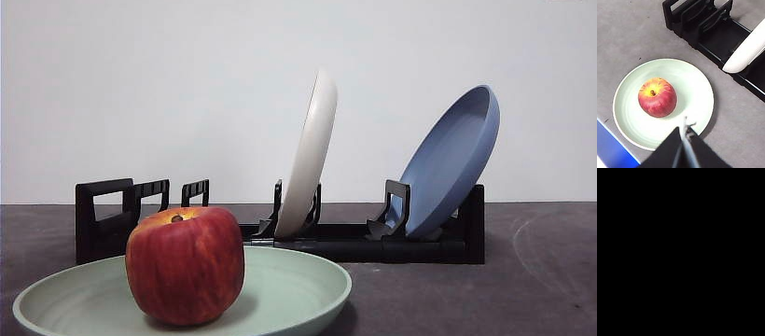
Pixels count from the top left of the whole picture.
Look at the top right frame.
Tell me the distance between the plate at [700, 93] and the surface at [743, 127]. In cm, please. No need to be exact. 11
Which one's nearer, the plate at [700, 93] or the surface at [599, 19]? plate at [700, 93]
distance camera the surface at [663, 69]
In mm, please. 585
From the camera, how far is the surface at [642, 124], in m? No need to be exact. 0.53
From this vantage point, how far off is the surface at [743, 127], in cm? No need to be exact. 52
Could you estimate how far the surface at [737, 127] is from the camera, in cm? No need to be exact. 52
